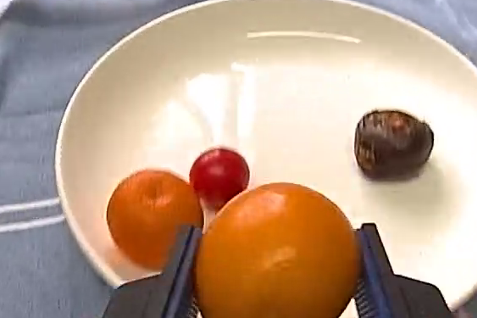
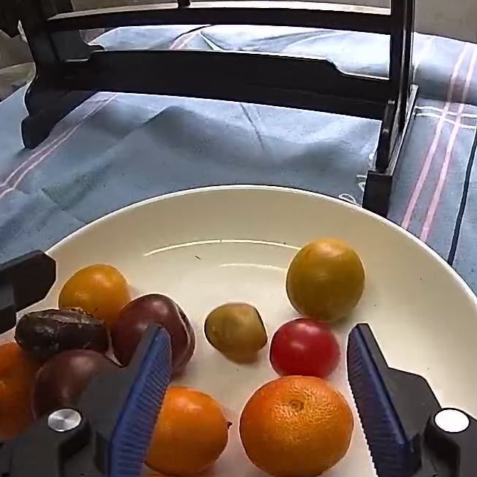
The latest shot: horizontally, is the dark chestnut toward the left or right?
Left.
